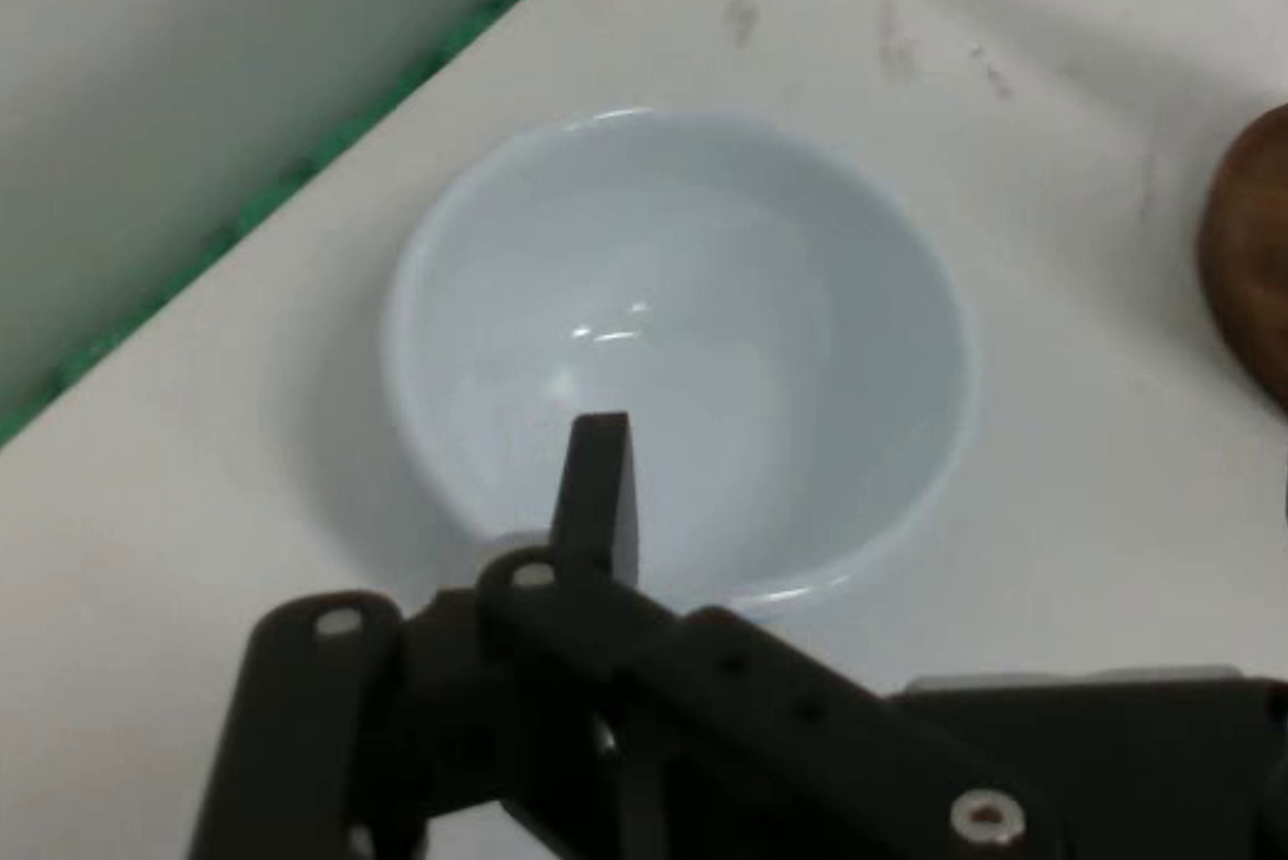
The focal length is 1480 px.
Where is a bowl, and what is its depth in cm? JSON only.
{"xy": [676, 358], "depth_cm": 42.1}
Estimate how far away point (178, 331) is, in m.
0.414
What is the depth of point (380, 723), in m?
0.121
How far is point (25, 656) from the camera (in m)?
0.360
